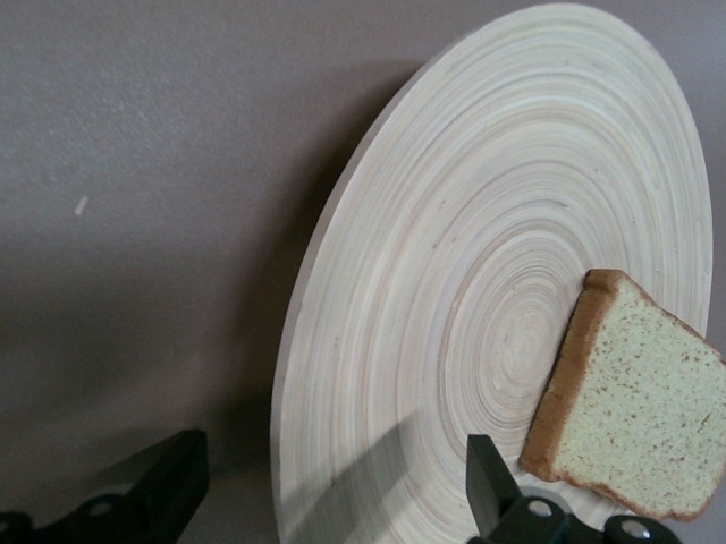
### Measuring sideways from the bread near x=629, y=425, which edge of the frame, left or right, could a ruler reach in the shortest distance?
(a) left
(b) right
b

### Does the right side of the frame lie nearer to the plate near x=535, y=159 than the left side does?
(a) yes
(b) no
a

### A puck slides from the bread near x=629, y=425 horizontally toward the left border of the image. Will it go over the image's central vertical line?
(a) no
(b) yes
b

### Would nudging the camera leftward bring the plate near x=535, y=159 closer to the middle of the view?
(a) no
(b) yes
a

